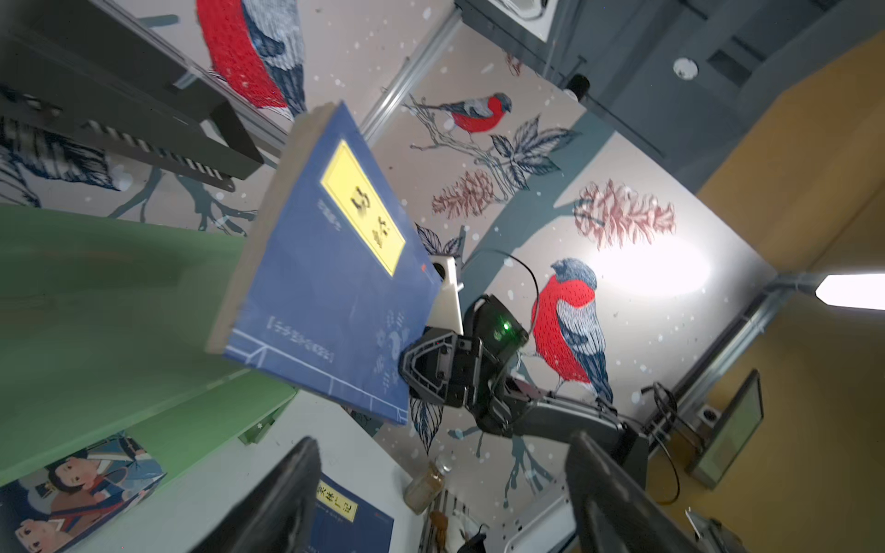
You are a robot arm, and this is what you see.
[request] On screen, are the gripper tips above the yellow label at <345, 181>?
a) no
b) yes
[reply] a
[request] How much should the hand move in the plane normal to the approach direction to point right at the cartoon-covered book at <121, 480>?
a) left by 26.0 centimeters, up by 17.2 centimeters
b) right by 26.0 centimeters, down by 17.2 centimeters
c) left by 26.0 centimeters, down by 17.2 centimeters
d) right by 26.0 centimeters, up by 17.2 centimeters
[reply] c
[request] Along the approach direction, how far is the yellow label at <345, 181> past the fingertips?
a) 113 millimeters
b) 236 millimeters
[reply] a
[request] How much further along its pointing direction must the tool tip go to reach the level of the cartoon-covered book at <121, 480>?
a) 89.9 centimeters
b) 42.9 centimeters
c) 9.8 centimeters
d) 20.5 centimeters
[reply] c
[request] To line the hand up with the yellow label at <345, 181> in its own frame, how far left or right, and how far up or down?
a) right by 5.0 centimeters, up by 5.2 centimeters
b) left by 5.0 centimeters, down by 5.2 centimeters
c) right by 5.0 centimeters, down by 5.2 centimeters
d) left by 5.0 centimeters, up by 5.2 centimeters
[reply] d
